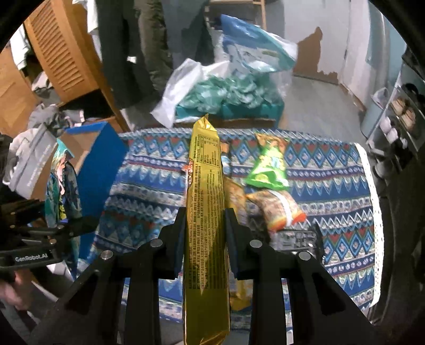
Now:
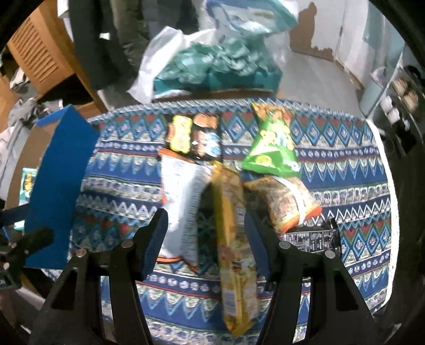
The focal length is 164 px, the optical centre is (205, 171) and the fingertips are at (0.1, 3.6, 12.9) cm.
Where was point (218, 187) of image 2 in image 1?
[227, 196]
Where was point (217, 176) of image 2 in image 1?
[227, 188]
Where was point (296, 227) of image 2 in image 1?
[285, 228]
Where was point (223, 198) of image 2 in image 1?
[230, 204]
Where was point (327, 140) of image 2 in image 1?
[316, 162]
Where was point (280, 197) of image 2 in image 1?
[272, 204]
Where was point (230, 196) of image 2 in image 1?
[235, 202]
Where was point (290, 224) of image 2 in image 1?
[279, 225]
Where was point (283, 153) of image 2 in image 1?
[276, 172]
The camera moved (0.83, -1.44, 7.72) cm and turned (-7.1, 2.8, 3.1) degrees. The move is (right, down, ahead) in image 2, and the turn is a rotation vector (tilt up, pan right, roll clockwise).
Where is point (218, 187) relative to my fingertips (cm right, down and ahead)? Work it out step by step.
Same point in image 1: (227, 196)
Lens distortion: small
Corrected for the turn = (227, 196) rotated by (7.1, -2.8, -3.1) degrees = (219, 174)
Disparity in y = 174 - 187 = -13 px
Pixels from centre = 174 - 171 = 3 px
Depth = (focal length * move down - pixels from centre * move ahead) / disparity = (164 * (-1.44) - 3 * 7.72) / (-13) = (-236.16 - 23.16) / (-13) = -259.32 / (-13) = 19.9 cm
Right of the camera = (x - centre x) * depth / focal length = (218 - 205) * 19.9 / 164 = 1.6 cm
Down from the camera = (y - centre y) * depth / focal length = (187 - 171) * 19.9 / 164 = 1.9 cm
Offset = (right, down, depth) - fingertips = (1.6, 1.9, 19.9) - (0.1, 3.6, 12.9) = (1.5, -1.7, 7.0) cm
Between the fingers? no
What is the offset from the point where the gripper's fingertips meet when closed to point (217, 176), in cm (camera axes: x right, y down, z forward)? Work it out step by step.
Same point in image 1: (227, 188)
Lens distortion: small
Corrected for the turn = (227, 188) rotated by (7.1, -2.8, -3.1) degrees = (219, 167)
Disparity in y = 167 - 176 = -9 px, too small to triangulate
Estimated depth: about 20.8 cm
Right of the camera = (x - centre x) * depth / focal length = (217 - 205) * 20.8 / 164 = 1.5 cm
Down from the camera = (y - centre y) * depth / focal length = (176 - 171) * 20.8 / 164 = 0.6 cm
Offset = (right, down, depth) - fingertips = (1.5, 0.6, 20.8) - (0.1, 3.6, 12.9) = (1.4, -3.0, 7.9) cm
Between the fingers? no
